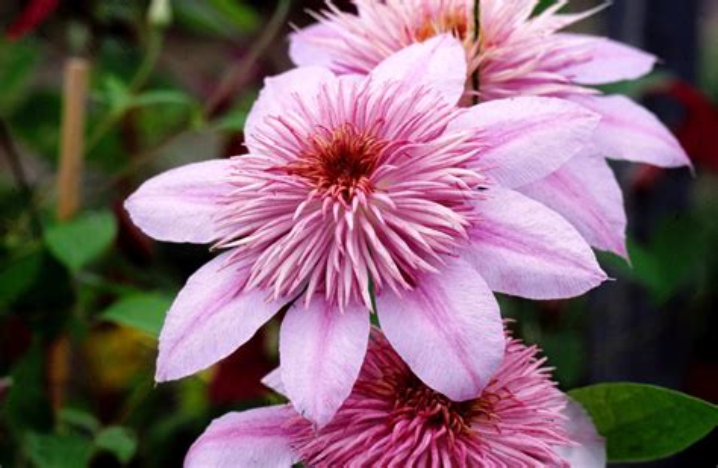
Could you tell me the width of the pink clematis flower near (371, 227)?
5 in

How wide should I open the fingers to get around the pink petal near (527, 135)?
1 in

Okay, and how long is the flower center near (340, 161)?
1 in

